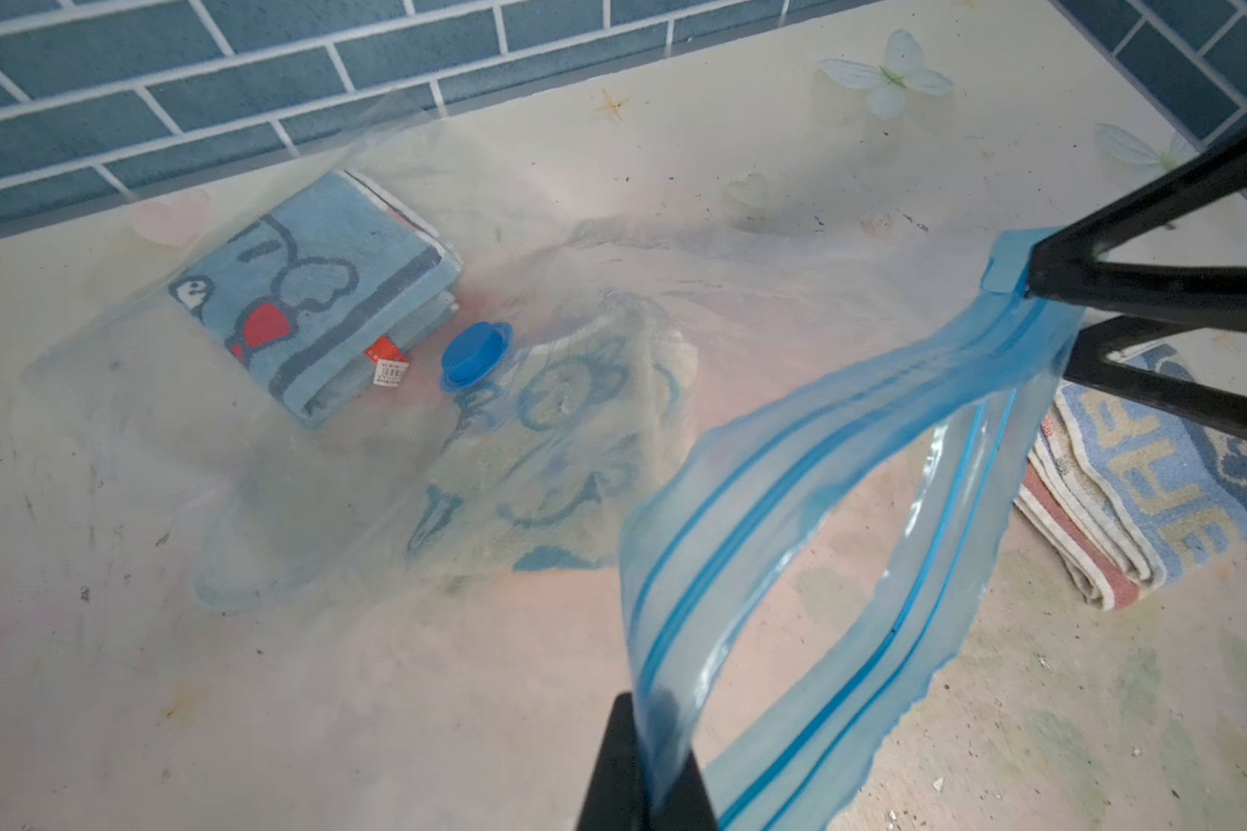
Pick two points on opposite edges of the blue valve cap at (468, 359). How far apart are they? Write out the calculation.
Real size: about 5.6 cm
Endpoints: (441, 386), (505, 323)
Size in the image = sqrt((505 - 441)^2 + (386 - 323)^2) = 90 px
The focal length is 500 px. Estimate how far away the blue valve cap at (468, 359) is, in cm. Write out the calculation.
Distance from the camera = focal length * real size / size in the image = 500 * 5.6 / 90 = 31.1 cm
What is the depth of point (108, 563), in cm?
27.8
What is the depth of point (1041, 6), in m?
0.491
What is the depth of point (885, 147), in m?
0.418
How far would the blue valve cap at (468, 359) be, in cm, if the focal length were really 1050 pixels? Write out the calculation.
Distance from the camera = focal length * real size / size in the image = 1050 * 5.6 / 90 = 65.3 cm
